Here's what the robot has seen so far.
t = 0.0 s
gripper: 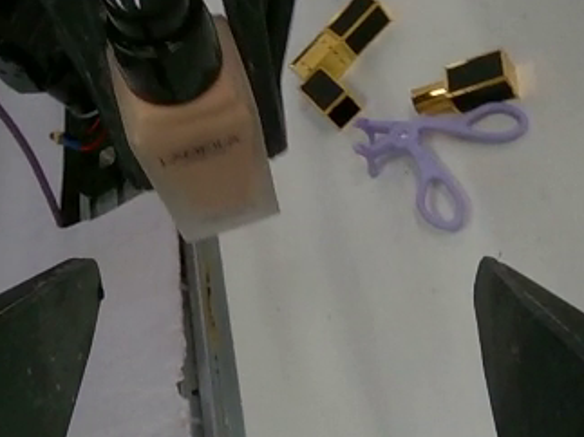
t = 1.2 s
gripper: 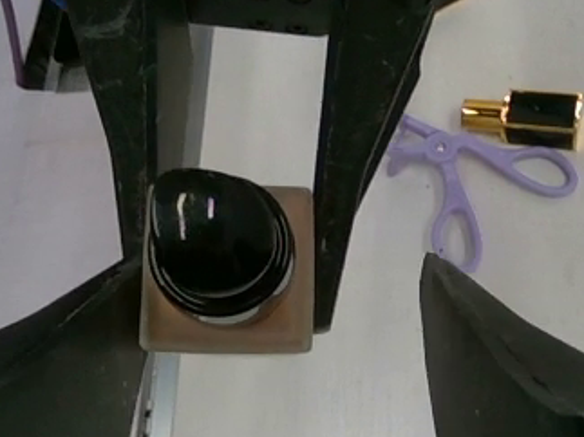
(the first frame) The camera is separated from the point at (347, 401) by 392mm.
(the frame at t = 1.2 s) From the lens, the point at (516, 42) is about 401mm away.
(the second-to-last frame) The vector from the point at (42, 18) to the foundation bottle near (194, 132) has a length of 410mm.
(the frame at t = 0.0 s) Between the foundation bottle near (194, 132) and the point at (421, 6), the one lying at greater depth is the point at (421, 6).
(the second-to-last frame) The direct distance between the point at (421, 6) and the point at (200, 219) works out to 333mm.
